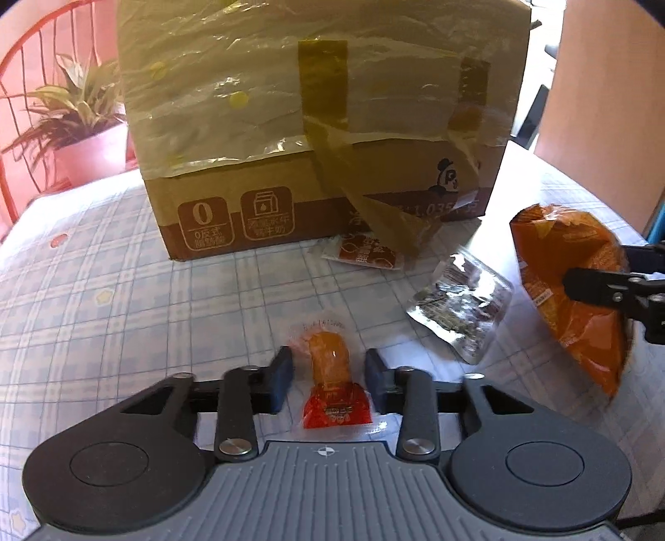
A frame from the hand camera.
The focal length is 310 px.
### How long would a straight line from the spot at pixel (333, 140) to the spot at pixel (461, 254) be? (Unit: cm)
I'd say 12.8 centimeters.

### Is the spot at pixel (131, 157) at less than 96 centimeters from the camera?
yes

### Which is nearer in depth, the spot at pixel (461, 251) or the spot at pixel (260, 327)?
The spot at pixel (260, 327), by the look of it.

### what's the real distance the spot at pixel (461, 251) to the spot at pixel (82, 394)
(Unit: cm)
Looks like 29.1 centimeters.

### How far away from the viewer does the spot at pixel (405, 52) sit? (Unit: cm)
About 14.8 centimeters.

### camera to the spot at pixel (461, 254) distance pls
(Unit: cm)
22.4 centimeters, roughly.

